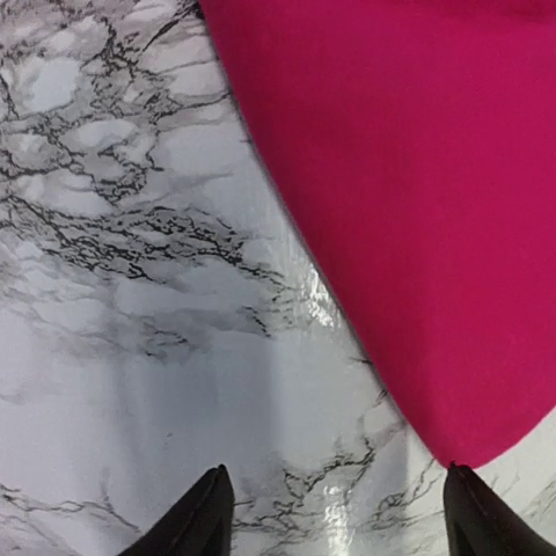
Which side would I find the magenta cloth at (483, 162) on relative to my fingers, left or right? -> right
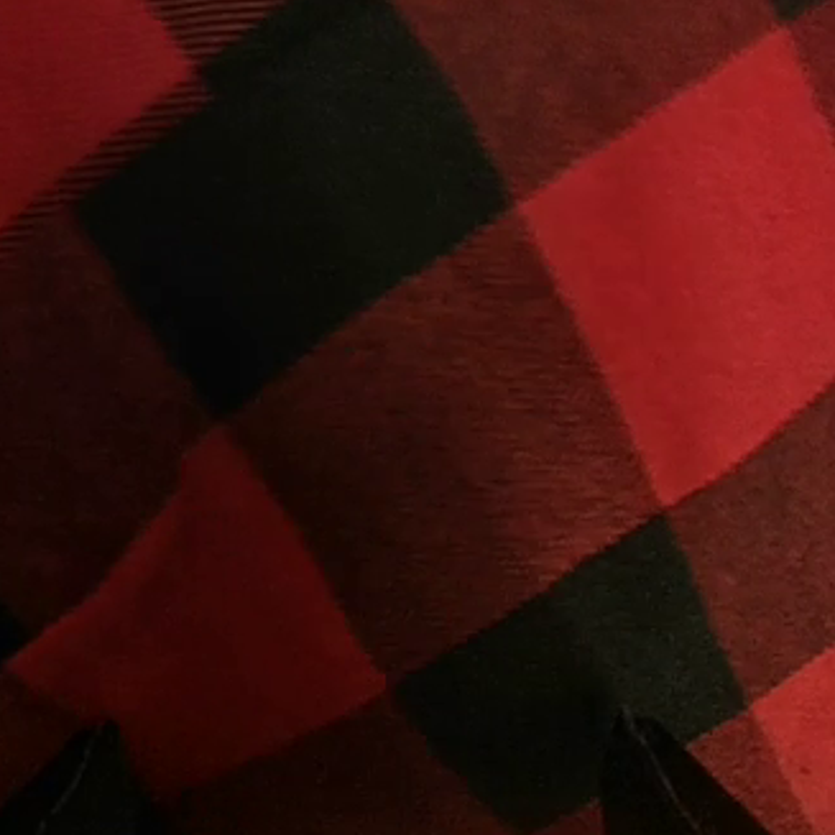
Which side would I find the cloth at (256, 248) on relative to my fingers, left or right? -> left
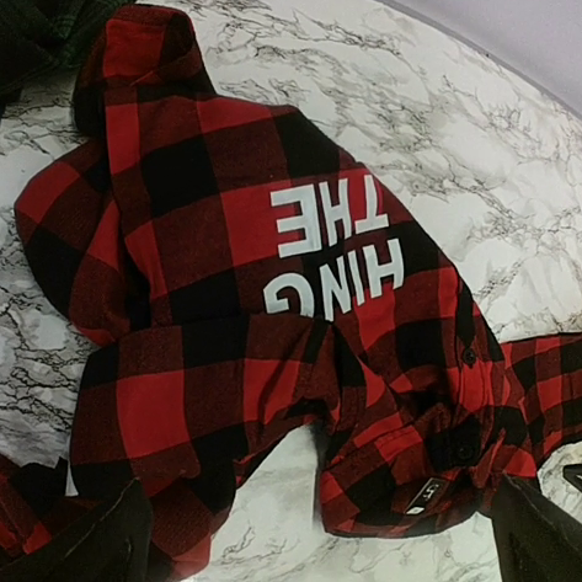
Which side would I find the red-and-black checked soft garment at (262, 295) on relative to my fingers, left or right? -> left
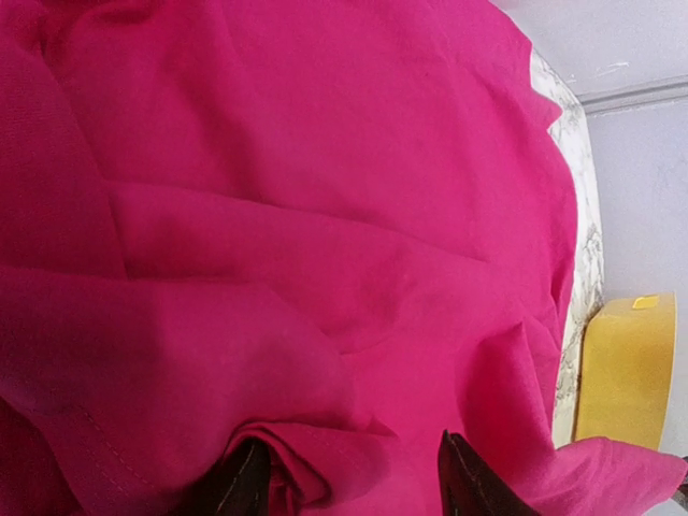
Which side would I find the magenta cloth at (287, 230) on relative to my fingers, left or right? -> left
